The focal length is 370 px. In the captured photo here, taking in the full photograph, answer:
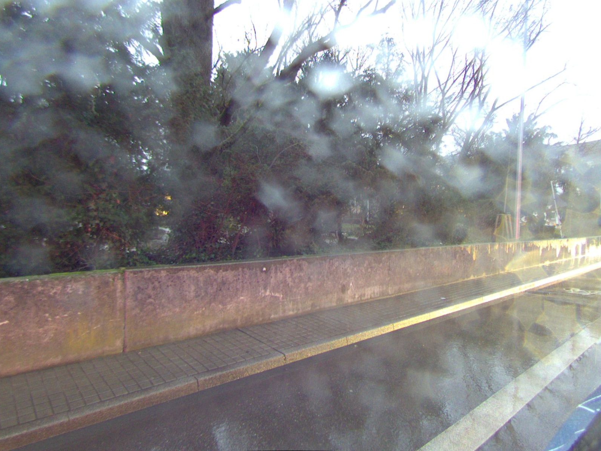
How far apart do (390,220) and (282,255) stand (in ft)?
11.4

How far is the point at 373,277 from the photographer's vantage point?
6539 mm

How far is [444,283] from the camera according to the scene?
27.3 feet

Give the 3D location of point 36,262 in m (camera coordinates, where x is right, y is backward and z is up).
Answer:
(-3.42, -4.75, -0.47)

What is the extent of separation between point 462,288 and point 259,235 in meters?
4.68

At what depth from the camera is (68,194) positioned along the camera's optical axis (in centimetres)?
505

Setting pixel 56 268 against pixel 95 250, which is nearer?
pixel 56 268

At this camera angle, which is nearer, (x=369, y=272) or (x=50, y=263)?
(x=50, y=263)

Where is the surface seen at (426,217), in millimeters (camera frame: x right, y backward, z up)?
(3429, -10283, 218)

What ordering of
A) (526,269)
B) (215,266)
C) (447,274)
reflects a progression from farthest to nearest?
(526,269), (447,274), (215,266)

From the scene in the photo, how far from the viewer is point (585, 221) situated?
28617mm

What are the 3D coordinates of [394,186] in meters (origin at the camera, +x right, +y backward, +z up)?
(2.47, -9.89, 1.00)

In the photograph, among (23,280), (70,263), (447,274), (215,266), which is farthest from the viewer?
(447,274)

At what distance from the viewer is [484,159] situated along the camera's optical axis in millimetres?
21113

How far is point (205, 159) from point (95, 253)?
11.3 feet

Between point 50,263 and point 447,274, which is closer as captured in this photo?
point 50,263

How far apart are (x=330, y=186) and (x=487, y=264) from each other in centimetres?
510

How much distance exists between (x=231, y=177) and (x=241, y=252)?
129 cm

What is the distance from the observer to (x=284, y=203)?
6603mm

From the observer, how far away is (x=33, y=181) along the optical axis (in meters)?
4.93

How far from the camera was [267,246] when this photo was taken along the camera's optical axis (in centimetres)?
719

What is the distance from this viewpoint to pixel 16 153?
4.59 m

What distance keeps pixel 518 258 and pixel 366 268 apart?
7048 mm
